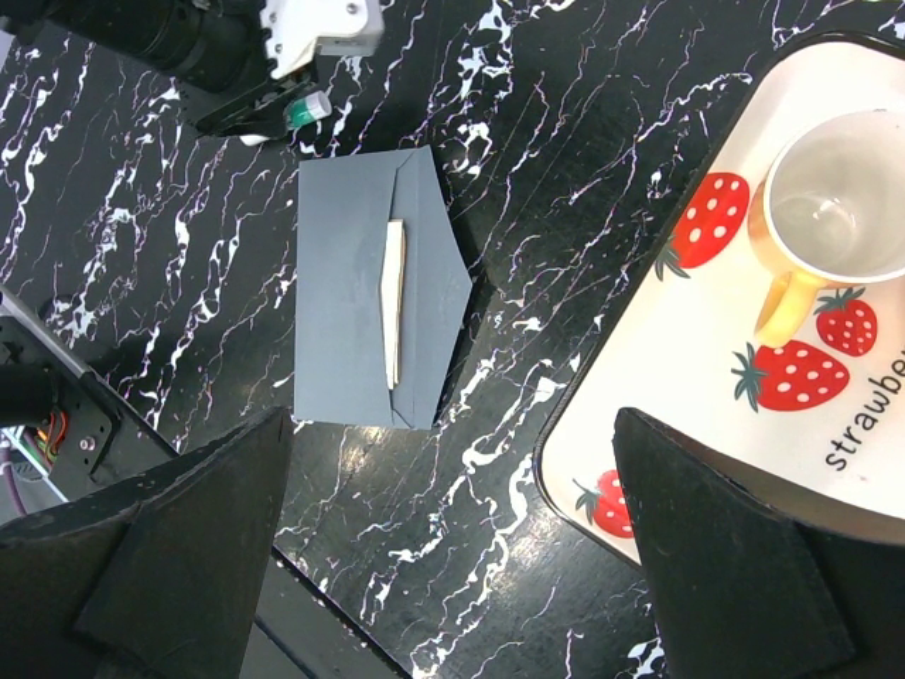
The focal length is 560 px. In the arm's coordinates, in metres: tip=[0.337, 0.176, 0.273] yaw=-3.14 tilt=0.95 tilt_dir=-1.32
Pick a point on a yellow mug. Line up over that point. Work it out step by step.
Yellow mug: pixel (827, 205)
Spot straight below the gripper: (573, 383)
Gap right in the image ≈ 0.155 m
Gap up in the image ≈ 0.109 m
Image right, in the arm's axes = (cos(yaw), sin(yaw)) = (cos(-3.14), sin(-3.14)) = (-1.000, -0.002)
Image up, in the arm's axes = (-sin(yaw), cos(yaw)) = (0.002, -1.000)
Move = gap right × image right + gap up × image up = 0.155 × (-1.000, -0.002) + 0.109 × (0.002, -1.000) = (-0.155, -0.109) m
New position = tip + move = (0.337, 0.176) + (-0.155, -0.109) = (0.182, 0.067) m
Distance to move = √((-0.155)² + (-0.109)²) = 0.189 m
Already lined up (within 0.02 m)? 0.189 ≥ 0.02, so no
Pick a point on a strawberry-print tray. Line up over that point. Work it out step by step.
Strawberry-print tray: pixel (809, 410)
Spot straight below the gripper: (573, 383)
Gap right in the image ≈ 0.145 m
Gap up in the image ≈ -0.016 m
Image right, in the arm's axes = (cos(yaw), sin(yaw)) = (cos(-3.14), sin(-3.14)) = (-1.000, -0.002)
Image up, in the arm's axes = (-sin(yaw), cos(yaw)) = (0.002, -1.000)
Move = gap right × image right + gap up × image up = 0.145 × (-1.000, -0.002) + (-0.016) × (0.002, -1.000) = (-0.145, 0.016) m
New position = tip + move = (0.337, 0.176) + (-0.145, 0.016) = (0.192, 0.192) m
Distance to move = √((-0.145)² + 0.016²) = 0.146 m
Already lined up (within 0.02 m)? 0.146 ≥ 0.02, so no
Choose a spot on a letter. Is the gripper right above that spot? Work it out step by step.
Letter: pixel (866, 420)
Spot straight below the gripper: (573, 383)
Gap right in the image ≈ 0.175 m
Gap up in the image ≈ -0.022 m
Image right, in the arm's axes = (cos(yaw), sin(yaw)) = (cos(-3.14), sin(-3.14)) = (-1.000, -0.002)
Image up, in the arm's axes = (-sin(yaw), cos(yaw)) = (0.002, -1.000)
Move = gap right × image right + gap up × image up = 0.175 × (-1.000, -0.002) + (-0.022) × (0.002, -1.000) = (-0.175, 0.022) m
New position = tip + move = (0.337, 0.176) + (-0.175, 0.022) = (0.162, 0.198) m
Distance to move = √((-0.175)² + 0.022²) = 0.176 m
Lined up (within 0.02 m)? 0.176 ≥ 0.02, so no
